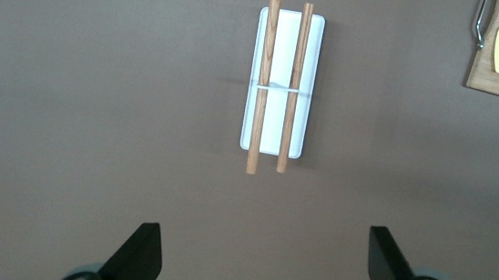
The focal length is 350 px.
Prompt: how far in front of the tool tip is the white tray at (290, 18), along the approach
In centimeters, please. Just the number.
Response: 40.3

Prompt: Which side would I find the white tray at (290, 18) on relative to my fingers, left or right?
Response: right

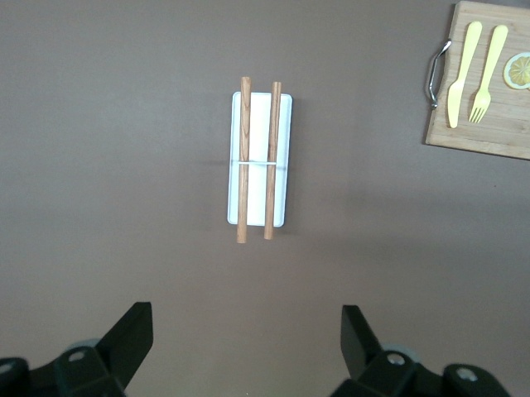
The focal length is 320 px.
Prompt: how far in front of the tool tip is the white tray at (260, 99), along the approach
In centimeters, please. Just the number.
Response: 39.9

